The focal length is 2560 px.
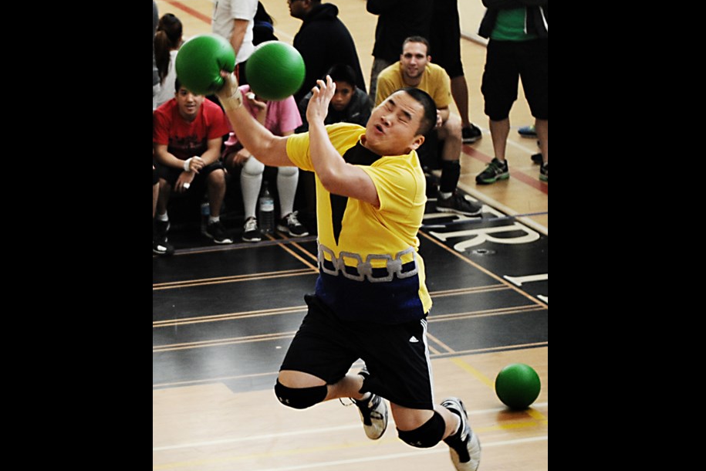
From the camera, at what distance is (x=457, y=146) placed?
65.2 feet

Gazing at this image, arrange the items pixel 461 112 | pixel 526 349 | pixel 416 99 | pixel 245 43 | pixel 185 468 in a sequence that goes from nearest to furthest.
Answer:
pixel 416 99 < pixel 185 468 < pixel 526 349 < pixel 245 43 < pixel 461 112

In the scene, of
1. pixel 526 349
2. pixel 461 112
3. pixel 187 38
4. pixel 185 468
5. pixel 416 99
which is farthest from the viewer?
pixel 187 38

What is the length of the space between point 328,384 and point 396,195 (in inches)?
40.9

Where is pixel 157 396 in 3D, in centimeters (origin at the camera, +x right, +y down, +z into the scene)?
(-114, 94, 1494)

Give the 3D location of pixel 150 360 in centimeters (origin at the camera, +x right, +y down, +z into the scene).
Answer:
(-75, 46, 948)

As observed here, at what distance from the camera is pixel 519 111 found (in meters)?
26.9

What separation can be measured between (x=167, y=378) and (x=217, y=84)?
242 inches

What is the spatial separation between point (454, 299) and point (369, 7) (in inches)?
154

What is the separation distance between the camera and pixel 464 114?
24.1m

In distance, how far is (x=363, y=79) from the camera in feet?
65.7

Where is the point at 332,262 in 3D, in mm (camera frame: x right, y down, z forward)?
(-82, 107, 10015)

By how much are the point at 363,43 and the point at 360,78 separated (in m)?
10.2

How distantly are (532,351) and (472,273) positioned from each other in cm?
267

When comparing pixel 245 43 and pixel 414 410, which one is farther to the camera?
pixel 245 43

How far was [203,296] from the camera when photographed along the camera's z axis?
17.8m

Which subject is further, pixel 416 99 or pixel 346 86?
pixel 346 86

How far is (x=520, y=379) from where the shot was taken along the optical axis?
14297mm

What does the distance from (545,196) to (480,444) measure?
373 inches

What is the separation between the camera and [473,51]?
30.6 m

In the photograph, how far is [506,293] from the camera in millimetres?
17845

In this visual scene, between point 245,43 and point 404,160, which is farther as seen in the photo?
point 245,43

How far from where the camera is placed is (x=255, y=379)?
1531 cm
